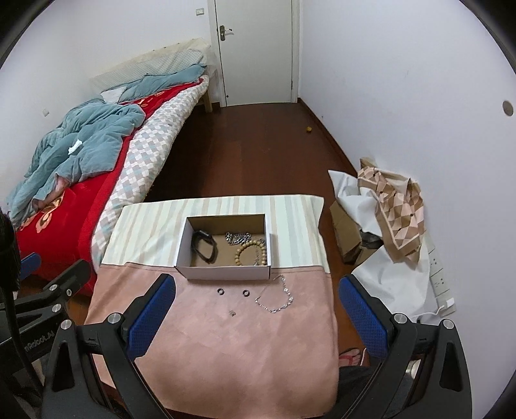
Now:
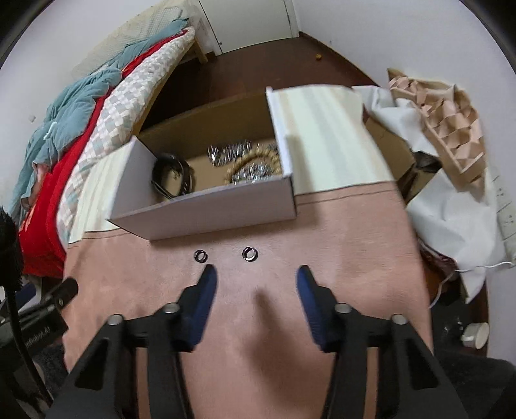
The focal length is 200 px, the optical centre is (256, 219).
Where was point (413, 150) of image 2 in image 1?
[363, 231]
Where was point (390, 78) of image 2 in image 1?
[361, 166]
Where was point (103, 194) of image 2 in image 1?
[140, 236]
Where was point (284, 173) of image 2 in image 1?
[268, 264]
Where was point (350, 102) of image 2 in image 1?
[313, 209]
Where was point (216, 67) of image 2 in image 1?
[219, 120]
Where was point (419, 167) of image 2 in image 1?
[366, 244]
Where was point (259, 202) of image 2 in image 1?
[255, 272]
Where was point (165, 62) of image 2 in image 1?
[181, 115]
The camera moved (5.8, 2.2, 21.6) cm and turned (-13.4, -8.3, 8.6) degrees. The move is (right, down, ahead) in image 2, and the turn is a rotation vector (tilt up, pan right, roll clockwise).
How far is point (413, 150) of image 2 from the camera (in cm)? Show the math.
Match in image 1: (363, 231)
Lens distortion: too large to triangulate
Estimated depth ≈ 43.8 cm
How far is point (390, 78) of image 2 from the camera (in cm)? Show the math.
Match in image 1: (361, 166)
Lens distortion: too large to triangulate
Estimated depth ≈ 52.0 cm
